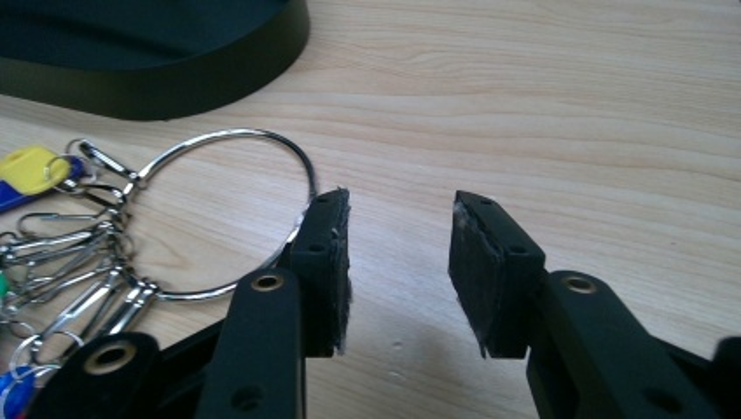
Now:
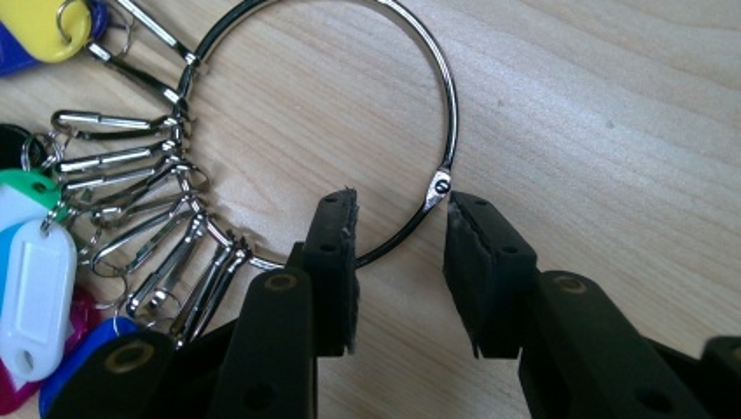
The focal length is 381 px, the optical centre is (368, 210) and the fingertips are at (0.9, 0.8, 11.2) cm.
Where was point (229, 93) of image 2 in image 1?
[159, 197]
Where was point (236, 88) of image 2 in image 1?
[164, 194]
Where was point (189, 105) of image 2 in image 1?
[128, 204]
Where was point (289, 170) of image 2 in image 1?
[198, 234]
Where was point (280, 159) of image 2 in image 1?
[192, 229]
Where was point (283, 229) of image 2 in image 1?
[191, 275]
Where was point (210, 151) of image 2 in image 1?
[138, 233]
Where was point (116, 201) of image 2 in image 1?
[50, 272]
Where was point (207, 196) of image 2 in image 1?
[130, 259]
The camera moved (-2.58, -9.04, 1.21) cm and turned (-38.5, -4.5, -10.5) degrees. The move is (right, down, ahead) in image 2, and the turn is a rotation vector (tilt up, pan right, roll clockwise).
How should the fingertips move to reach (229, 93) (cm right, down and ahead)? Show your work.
Same point in image 1: (159, 197)
Lens distortion: small
With the camera's turn undone = (159, 197) rotated by (38.5, 4.5, 10.5) degrees = (168, -160)
Parallax in y = -160 - 93 = -253 px
Pixels from centre = -160 - 210 = -370 px
Depth = (focal length * move down - pixels from centre * move ahead) / parallax = (381 * (-9.04) - (-370) * 1.21) / (-253) = (-3444.24 - (-447.7)) / (-253) = -2996.54 / (-253) = 11.8 cm
Right of the camera = (x - centre x) * depth / focal length = (229 - 368) * 11.8 / 381 = -4.3 cm
Down from the camera = (y - centre y) * depth / focal length = (93 - 210) * 11.8 / 381 = -3.6 cm
Offset = (right, down, depth) - fingertips = (-4.3, -3.6, 11.8) - (0.9, 0.8, 11.2) = (-5.2, -4.4, 0.6) cm
If I closed now, would that point be between the fingertips? no
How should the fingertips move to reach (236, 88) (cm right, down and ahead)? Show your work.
Same point in image 1: (164, 194)
Lens distortion: small
With the camera's turn undone = (164, 194) rotated by (38.5, 4.5, 10.5) degrees = (174, -164)
Parallax in y = -164 - 88 = -252 px
Pixels from centre = -164 - 210 = -374 px
Depth = (focal length * move down - pixels from centre * move ahead) / parallax = (381 * (-9.04) - (-374) * 1.21) / (-252) = (-3444.24 - (-452.54)) / (-252) = -2991.7 / (-252) = 11.9 cm
Right of the camera = (x - centre x) * depth / focal length = (236 - 368) * 11.9 / 381 = -4.1 cm
Down from the camera = (y - centre y) * depth / focal length = (88 - 210) * 11.9 / 381 = -3.8 cm
Offset = (right, down, depth) - fingertips = (-4.1, -3.8, 11.9) - (0.9, 0.8, 11.2) = (-5.0, -4.6, 0.7) cm
If I closed now, would that point be between the fingertips? no
